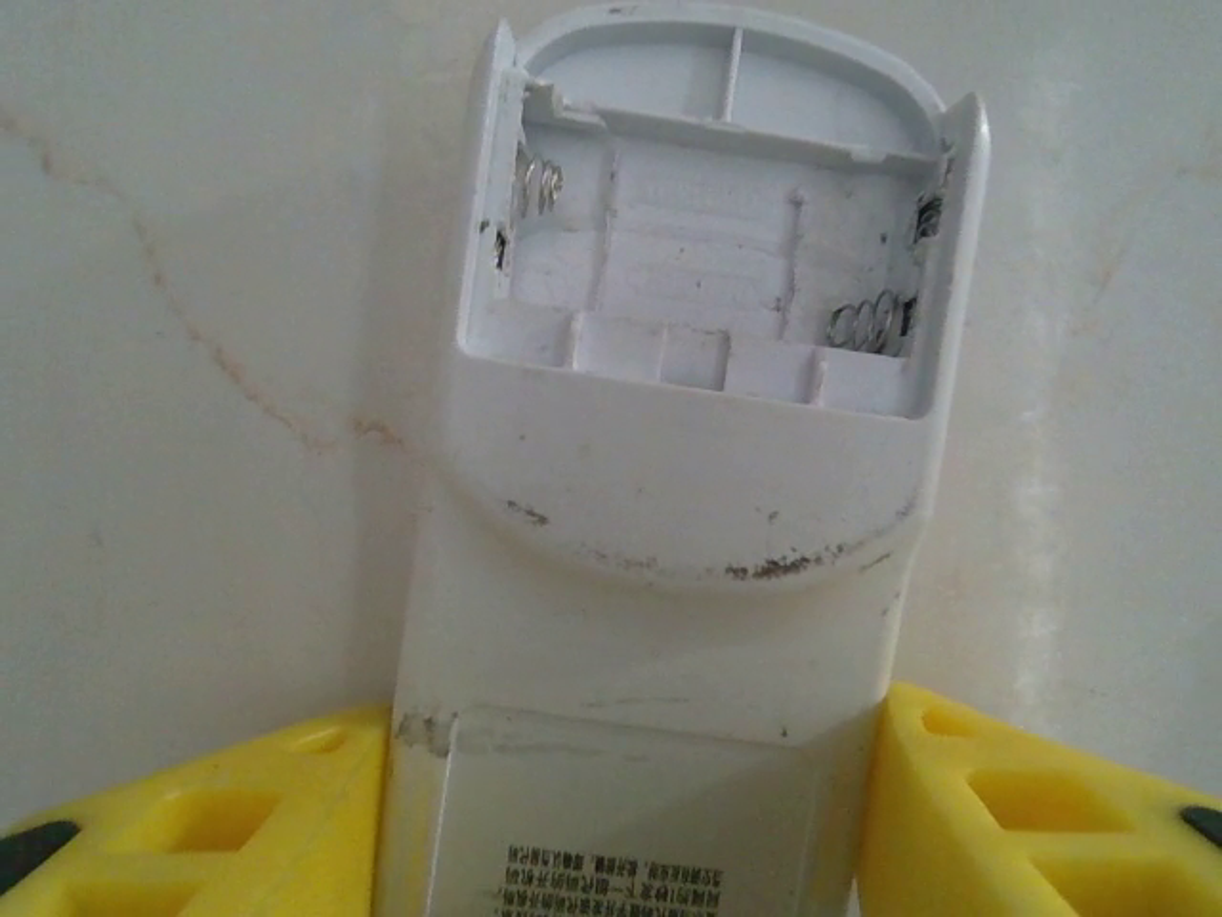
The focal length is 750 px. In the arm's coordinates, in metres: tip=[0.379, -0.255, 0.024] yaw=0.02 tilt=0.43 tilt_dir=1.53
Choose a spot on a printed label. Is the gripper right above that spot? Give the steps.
Printed label: pixel (611, 879)
Going straight down, the gripper lands at: (624, 737)
Gap right in the image ≈ -0.002 m
Gap up in the image ≈ -0.011 m
Image right, in the arm's axes = (cos(yaw), sin(yaw)) = (cos(0.02), sin(0.02)) = (1.000, 0.020)
Image up, in the arm's axes = (-sin(yaw), cos(yaw)) = (-0.020, 1.000)
Move = gap right × image right + gap up × image up = -0.002 × (1.000, 0.020) + (-0.011) × (-0.020, 1.000) = (-0.002, -0.011) m
Goal = tip + move = (0.379, -0.255) + (-0.002, -0.011) = (0.377, -0.266) m
Distance to move = √((-0.002)² + (-0.011)²) = 0.011 m
Lined up (within 0.02 m)? 0.011 < 0.02, so yes
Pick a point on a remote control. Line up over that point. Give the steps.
Remote control: pixel (650, 574)
Going straight down, the gripper lands at: (624, 737)
Gap right in the image ≈ 0.002 m
Gap up in the image ≈ 0.023 m
Image right, in the arm's axes = (cos(yaw), sin(yaw)) = (cos(0.02), sin(0.02)) = (1.000, 0.020)
Image up, in the arm's axes = (-sin(yaw), cos(yaw)) = (-0.020, 1.000)
Move = gap right × image right + gap up × image up = 0.002 × (1.000, 0.020) + 0.023 × (-0.020, 1.000) = (0.002, 0.023) m
Goal = tip + move = (0.379, -0.255) + (0.002, 0.023) = (0.381, -0.232) m
Distance to move = √(0.002² + 0.023²) = 0.023 m
Lined up before the move (within 0.02 m)? 0.023 ≥ 0.02, so no
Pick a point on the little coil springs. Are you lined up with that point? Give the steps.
Little coil springs: pixel (869, 325)
Going straight down, the gripper lands at: (624, 737)
Gap right in the image ≈ 0.028 m
Gap up in the image ≈ 0.049 m
Image right, in the arm's axes = (cos(yaw), sin(yaw)) = (cos(0.02), sin(0.02)) = (1.000, 0.020)
Image up, in the arm's axes = (-sin(yaw), cos(yaw)) = (-0.020, 1.000)
Move = gap right × image right + gap up × image up = 0.028 × (1.000, 0.020) + 0.049 × (-0.020, 1.000) = (0.027, 0.050) m
Goal = tip + move = (0.379, -0.255) + (0.027, 0.050) = (0.406, -0.205) m
Distance to move = √(0.027² + 0.050²) = 0.057 m
Lined up (within 0.02 m)? 0.057 ≥ 0.02, so no
